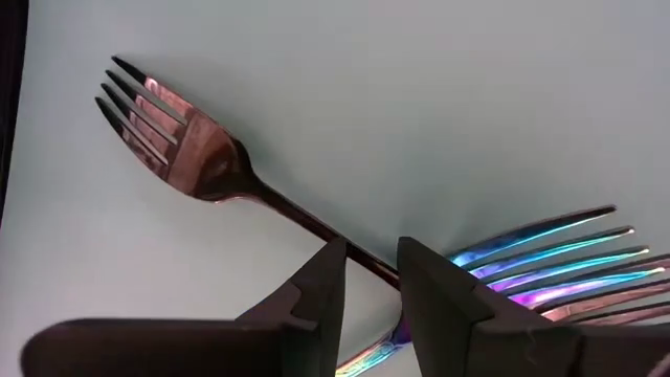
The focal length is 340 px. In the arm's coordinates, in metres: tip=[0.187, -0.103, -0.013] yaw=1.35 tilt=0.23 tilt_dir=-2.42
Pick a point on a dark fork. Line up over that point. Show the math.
Dark fork: at (188, 157)
Where the gripper would land: (369, 250)
Offset right in the image ≈ -0.059 m
Offset up in the image ≈ 0.030 m
Image right, in the arm's axes = (cos(yaw), sin(yaw)) = (cos(1.35), sin(1.35)) = (0.219, 0.976)
Image up, in the arm's axes = (-sin(yaw), cos(yaw)) = (-0.976, 0.219)
Move = offset right × image right + offset up × image up = -0.059 × (0.219, 0.976) + 0.030 × (-0.976, 0.219) = (-0.042, -0.051) m
Target = tip + move = (0.187, -0.103) + (-0.042, -0.051) = (0.145, -0.154) m
Length of the move = √((-0.042)² + (-0.051)²) = 0.066 m
Lined up to begin with (within 0.02 m)? 0.066 ≥ 0.02, so no
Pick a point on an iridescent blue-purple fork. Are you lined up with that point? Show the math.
Iridescent blue-purple fork: at (566, 269)
Where the gripper would land: (369, 250)
Offset right in the image ≈ 0.059 m
Offset up in the image ≈ -0.002 m
Image right, in the arm's axes = (cos(yaw), sin(yaw)) = (cos(1.35), sin(1.35)) = (0.219, 0.976)
Image up, in the arm's axes = (-sin(yaw), cos(yaw)) = (-0.976, 0.219)
Move = offset right × image right + offset up × image up = 0.059 × (0.219, 0.976) + (-0.002) × (-0.976, 0.219) = (0.015, 0.057) m
Target = tip + move = (0.187, -0.103) + (0.015, 0.057) = (0.202, -0.046) m
Length of the move = √(0.015² + 0.057²) = 0.059 m
Lined up (within 0.02 m)? 0.059 ≥ 0.02, so no
